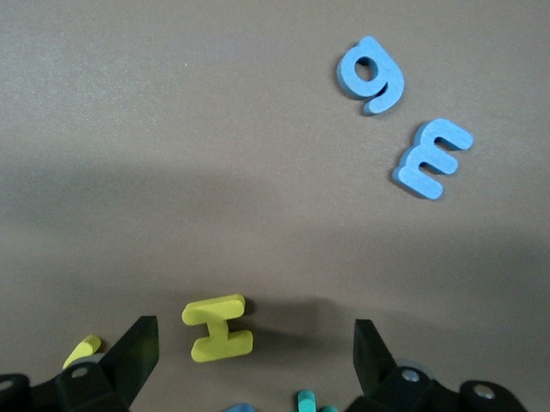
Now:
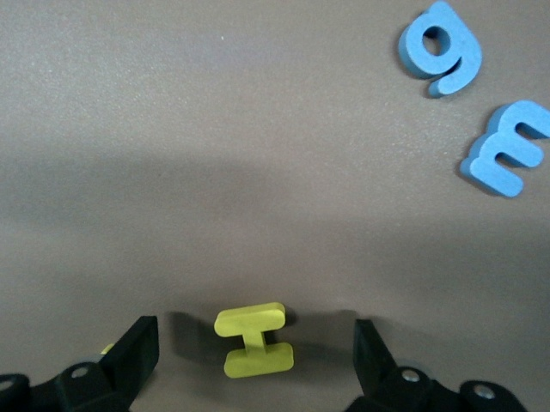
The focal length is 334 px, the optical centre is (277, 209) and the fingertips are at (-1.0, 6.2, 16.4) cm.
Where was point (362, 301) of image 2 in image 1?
[312, 292]
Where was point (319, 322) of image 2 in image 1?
[274, 310]
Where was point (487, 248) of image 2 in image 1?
[418, 244]
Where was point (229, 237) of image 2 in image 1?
[194, 237]
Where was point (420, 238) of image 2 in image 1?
[361, 236]
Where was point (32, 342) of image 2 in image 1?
[16, 337]
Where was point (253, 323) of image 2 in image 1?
[216, 313]
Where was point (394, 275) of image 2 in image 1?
[339, 268]
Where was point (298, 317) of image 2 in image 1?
[256, 306]
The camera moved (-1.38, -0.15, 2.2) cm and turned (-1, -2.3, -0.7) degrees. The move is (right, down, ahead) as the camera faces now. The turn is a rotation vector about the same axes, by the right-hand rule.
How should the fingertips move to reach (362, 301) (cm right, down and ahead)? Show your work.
In image 1: (312, 292)
Lens distortion: small
Without the rotation = (312, 292) rotated by (1, 2.3, 0.7) degrees = (324, 287)
Shift in x = 324 − 362 = -38 px
Pixels from centre = 324 − 277 = 47 px
Depth = (focal length × move right − pixels from centre × move ahead) / shift = (334 × (-1.38) − 47 × 2.2) / (-38) = (-460.92 − 103.4) / (-38) = -564.32 / (-38) = 14.9 cm
Right of the camera = (x − centre x) × depth / focal length = (362 − 277) × 14.9 / 334 = 3.8 cm
Down from the camera = (y − centre y) × depth / focal length = (301 − 209) × 14.9 / 334 = 4.1 cm
Offset = (right, down, depth) − fingertips = (3.8, 4.1, 14.9) − (-1.0, 6.2, 16.4) = (4.8, -2.1, -1.5) cm
Between the fingers? no
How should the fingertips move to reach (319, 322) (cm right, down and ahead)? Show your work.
In image 1: (274, 310)
Lens distortion: small
Without the rotation = (274, 310) rotated by (1, 2.3, 0.7) degrees = (286, 304)
Shift in x = 286 − 319 = -33 px
Pixels from centre = 286 − 277 = 9 px
Depth = (focal length × move right − pixels from centre × move ahead) / shift = (334 × (-1.38) − 9 × 2.2) / (-33) = (-460.92 − 19.8) / (-33) = -480.72 / (-33) = 14.6 cm
Right of the camera = (x − centre x) × depth / focal length = (319 − 277) × 14.6 / 334 = 1.8 cm
Down from the camera = (y − centre y) × depth / focal length = (322 − 209) × 14.6 / 334 = 4.9 cm
Offset = (right, down, depth) − fingertips = (1.8, 4.9, 14.6) − (-1.0, 6.2, 16.4) = (2.8, -1.3, -1.8) cm
Between the fingers? maybe
